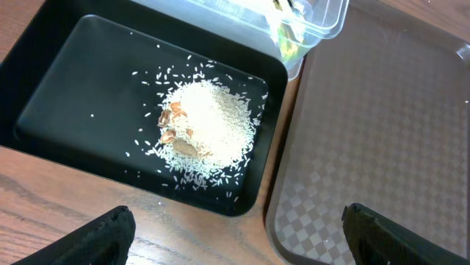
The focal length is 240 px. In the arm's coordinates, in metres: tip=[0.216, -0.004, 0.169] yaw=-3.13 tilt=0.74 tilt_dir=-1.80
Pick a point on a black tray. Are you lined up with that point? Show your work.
Black tray: at (89, 41)
Spot straight below the gripper: (202, 205)
Error right in the picture ≈ -0.141 m
Error up in the picture ≈ 0.186 m
Picture right, in the arm's axes = (cos(yaw), sin(yaw)) = (cos(-3.13), sin(-3.13)) = (-1.000, -0.012)
Picture up, in the arm's axes = (-sin(yaw), cos(yaw)) = (0.012, -1.000)
Move = error right × picture right + error up × picture up = -0.141 × (-1.000, -0.012) + 0.186 × (0.012, -1.000) = (0.143, -0.184) m
Goal = tip + move = (0.216, -0.004) + (0.143, -0.184) = (0.359, -0.188) m
Distance to move = √(0.143² + (-0.184)²) = 0.233 m
Lined up (within 0.02 m)? 0.233 ≥ 0.02, so no
